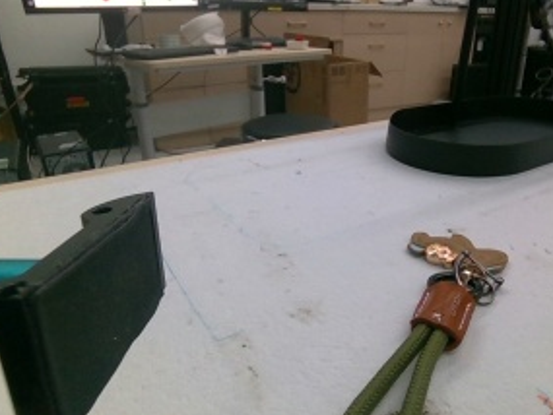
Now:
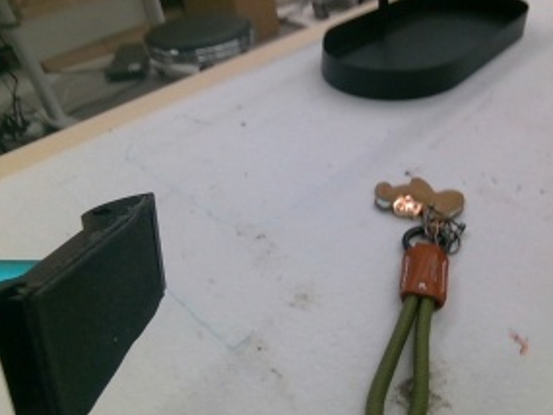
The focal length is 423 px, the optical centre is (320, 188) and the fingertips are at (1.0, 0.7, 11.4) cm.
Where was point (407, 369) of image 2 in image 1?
[400, 401]
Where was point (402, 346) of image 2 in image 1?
[398, 375]
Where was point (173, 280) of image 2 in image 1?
[185, 274]
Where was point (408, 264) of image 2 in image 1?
[427, 299]
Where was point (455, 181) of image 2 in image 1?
[501, 244]
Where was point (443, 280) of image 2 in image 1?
[464, 319]
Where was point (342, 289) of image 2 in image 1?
[349, 313]
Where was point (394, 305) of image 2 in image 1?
[403, 337]
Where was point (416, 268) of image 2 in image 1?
[434, 300]
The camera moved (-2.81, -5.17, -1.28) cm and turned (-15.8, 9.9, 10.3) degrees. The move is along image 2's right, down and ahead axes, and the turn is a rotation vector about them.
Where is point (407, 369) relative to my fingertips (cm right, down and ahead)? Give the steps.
In image 1: (400, 401)
Lens distortion: small
Corrected for the turn = (400, 401) rotated by (15.8, -9.9, -10.3) degrees = (345, 258)
Parallax in y = 258 − 369 = -111 px
Pixels from centre = 258 − 188 = 70 px
Depth = (focal length × move down − pixels from centre × move ahead) / parallax = (423 × (-5.17) − 70 × (-1.28)) / (-111) = (-2186.91 − (-89.6)) / (-111) = -2097.31 / (-111) = 18.9 cm
Right of the camera = (x − centre x) × depth / focal length = (407 − 320) × 18.9 / 423 = 3.9 cm
Down from the camera = (y − centre y) × depth / focal length = (369 − 188) × 18.9 / 423 = 8.1 cm
From the fingertips = (right, down, depth) − fingertips = (3.9, 8.1, 18.9) − (1.0, 0.7, 11.4) = (2.9, 7.4, 7.5) cm
Between the fingers? no
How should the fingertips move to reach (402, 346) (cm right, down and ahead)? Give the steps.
In image 1: (398, 375)
Lens distortion: small
Corrected for the turn = (398, 375) rotated by (15.8, -9.9, -10.3) degrees = (340, 237)
Parallax in y = 237 − 346 = -109 px
Pixels from centre = 237 − 188 = 49 px
Depth = (focal length × move down − pixels from centre × move ahead) / parallax = (423 × (-5.17) − 49 × (-1.28)) / (-109) = (-2186.91 − (-62.72)) / (-109) = -2124.19 / (-109) = 19.5 cm
Right of the camera = (x − centre x) × depth / focal length = (402 − 320) × 19.5 / 423 = 3.8 cm
Down from the camera = (y − centre y) × depth / focal length = (346 − 188) × 19.5 / 423 = 7.3 cm
From the fingertips = (right, down, depth) − fingertips = (3.8, 7.3, 19.5) − (1.0, 0.7, 11.4) = (2.8, 6.6, 8.1) cm
Between the fingers? no
